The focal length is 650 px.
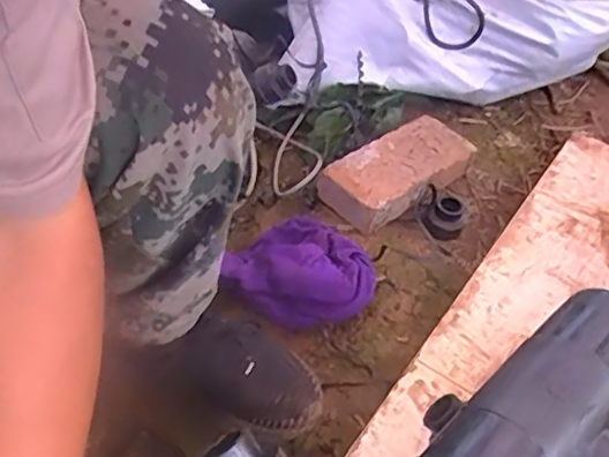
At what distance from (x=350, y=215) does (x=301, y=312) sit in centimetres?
17.8

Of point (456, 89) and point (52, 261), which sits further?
point (456, 89)

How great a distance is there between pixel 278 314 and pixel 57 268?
1.630 feet

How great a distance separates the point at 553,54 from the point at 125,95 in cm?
84.2

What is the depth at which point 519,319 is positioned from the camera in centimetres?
80.3

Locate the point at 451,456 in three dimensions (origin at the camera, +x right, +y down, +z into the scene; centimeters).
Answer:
(10.1, 15.7, 44.4)

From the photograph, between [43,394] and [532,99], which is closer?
[43,394]

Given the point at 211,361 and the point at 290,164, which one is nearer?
the point at 211,361

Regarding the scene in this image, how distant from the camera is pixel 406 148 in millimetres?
967

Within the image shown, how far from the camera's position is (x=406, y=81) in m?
1.020

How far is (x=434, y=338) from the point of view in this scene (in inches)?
30.96

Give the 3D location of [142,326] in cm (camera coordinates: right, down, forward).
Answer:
(-15.7, 9.5, 62.7)

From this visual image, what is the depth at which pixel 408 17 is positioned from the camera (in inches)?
38.36

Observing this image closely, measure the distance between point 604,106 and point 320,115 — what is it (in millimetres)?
552

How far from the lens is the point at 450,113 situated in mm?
1125

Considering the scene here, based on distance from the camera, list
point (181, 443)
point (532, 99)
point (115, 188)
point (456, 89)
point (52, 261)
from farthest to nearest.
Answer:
1. point (532, 99)
2. point (456, 89)
3. point (181, 443)
4. point (115, 188)
5. point (52, 261)

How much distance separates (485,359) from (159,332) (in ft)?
1.248

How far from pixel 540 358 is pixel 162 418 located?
414mm

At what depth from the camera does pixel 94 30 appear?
1.114 feet

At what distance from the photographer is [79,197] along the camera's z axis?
349 millimetres

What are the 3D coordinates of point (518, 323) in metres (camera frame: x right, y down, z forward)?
(0.265, 0.118, 0.800)

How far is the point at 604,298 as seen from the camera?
0.516 m

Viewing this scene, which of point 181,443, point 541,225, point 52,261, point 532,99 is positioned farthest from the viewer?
point 532,99
